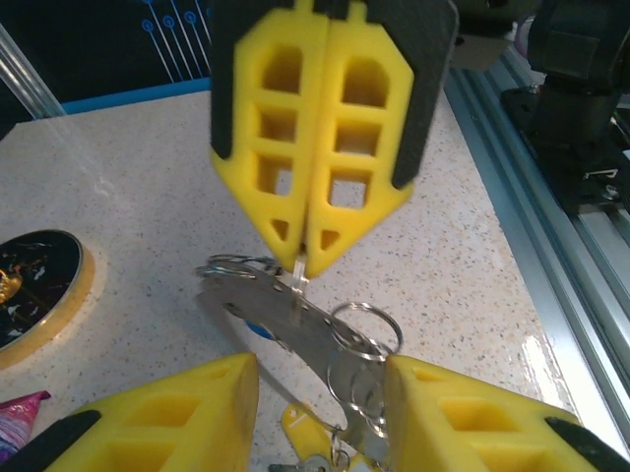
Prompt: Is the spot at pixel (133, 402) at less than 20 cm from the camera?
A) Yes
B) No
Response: A

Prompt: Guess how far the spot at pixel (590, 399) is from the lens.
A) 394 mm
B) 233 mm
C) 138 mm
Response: B

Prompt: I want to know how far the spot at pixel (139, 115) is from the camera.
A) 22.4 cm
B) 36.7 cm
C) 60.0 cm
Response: C

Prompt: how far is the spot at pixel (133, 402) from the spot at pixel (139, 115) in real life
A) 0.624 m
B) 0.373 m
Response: A

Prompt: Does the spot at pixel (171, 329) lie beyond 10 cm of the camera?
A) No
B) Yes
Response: B

